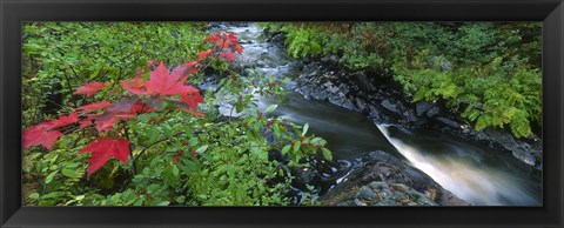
Camera-to-dark rock in water @ (388, 186) range? 16.2 feet
